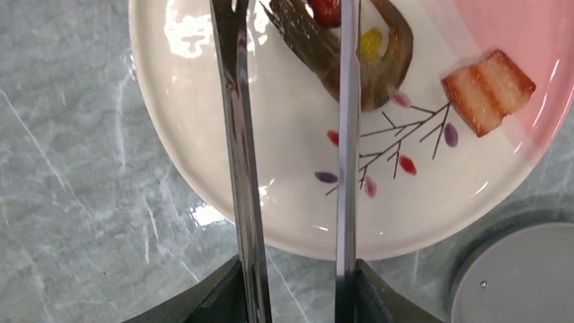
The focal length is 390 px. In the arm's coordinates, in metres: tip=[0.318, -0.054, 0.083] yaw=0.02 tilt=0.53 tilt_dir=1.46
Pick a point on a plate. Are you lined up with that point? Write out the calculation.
Plate: pixel (430, 185)
Where the gripper would land: (296, 208)
Error right in the picture ≈ 0.072 m
Error up in the picture ≈ 0.013 m
Picture right, in the arm's axes = (cos(yaw), sin(yaw)) = (cos(0.02), sin(0.02)) = (1.000, 0.020)
Picture up, in the arm's axes = (-sin(yaw), cos(yaw)) = (-0.020, 1.000)
Move = error right * picture right + error up * picture up = 0.072 * (1.000, 0.020) + 0.013 * (-0.020, 1.000) = (0.072, 0.014) m
New position = tip + move = (0.318, -0.054) + (0.072, 0.014) = (0.390, -0.040) m
Distance to move = sqrt(0.072^2 + 0.014^2) = 0.073 m
Lined up (within 0.02 m)? 0.073 >= 0.02, so no
